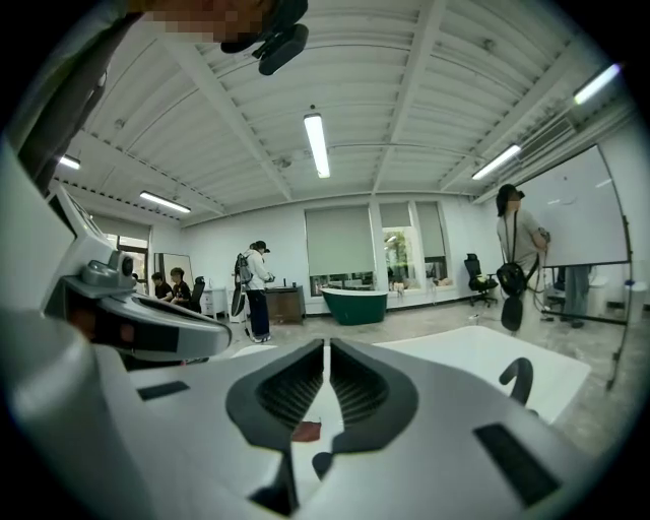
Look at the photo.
est. distance the green tub at (x=355, y=303) to the surface at (x=469, y=247): 10.6 feet.
lens-to-surface at (x=241, y=234) distance: 11.6 feet.
closer to camera (the surface at (x=230, y=205) vs the surface at (x=237, y=334)): The surface at (x=237, y=334).
the surface at (x=230, y=205) distance from the surface at (x=246, y=170): 5.0 feet.
